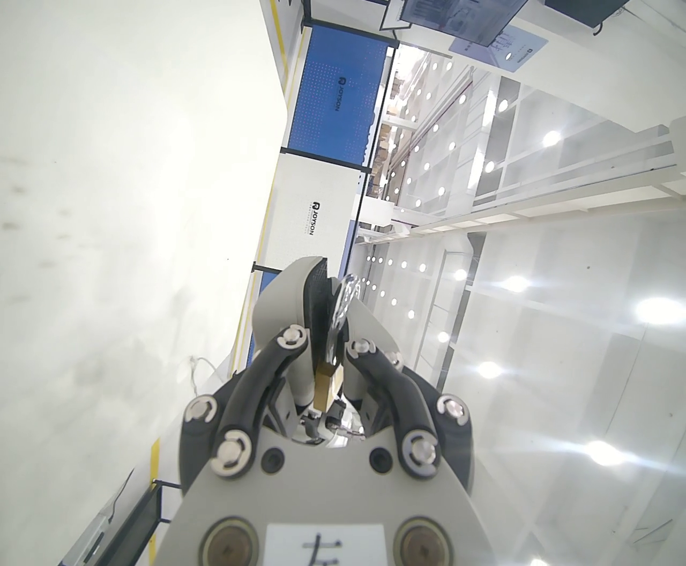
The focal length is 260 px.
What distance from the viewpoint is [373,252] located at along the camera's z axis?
9405mm

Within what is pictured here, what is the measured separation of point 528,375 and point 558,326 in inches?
55.11

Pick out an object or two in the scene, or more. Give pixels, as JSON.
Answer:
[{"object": "silver shackle", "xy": [343, 299]}]

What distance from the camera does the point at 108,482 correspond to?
0.807 ft

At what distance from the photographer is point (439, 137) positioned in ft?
24.71

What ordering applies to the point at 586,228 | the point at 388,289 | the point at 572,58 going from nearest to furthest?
the point at 572,58, the point at 586,228, the point at 388,289

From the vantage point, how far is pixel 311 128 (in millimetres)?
2860

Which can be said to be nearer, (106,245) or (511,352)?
(106,245)

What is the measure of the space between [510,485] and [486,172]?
790.7 cm

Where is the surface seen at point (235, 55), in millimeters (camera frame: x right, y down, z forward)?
(-112, -260, 279)

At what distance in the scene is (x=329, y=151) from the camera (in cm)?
290.6

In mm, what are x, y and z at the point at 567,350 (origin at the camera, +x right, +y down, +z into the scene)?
(5335, 1542, 5552)

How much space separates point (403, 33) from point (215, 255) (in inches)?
141.19

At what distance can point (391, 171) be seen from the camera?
27.563ft

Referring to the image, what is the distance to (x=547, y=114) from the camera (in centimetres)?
517.3

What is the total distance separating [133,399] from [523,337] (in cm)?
793.3

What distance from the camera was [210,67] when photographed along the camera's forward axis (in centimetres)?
23.9

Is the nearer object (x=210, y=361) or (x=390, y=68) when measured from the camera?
(x=210, y=361)
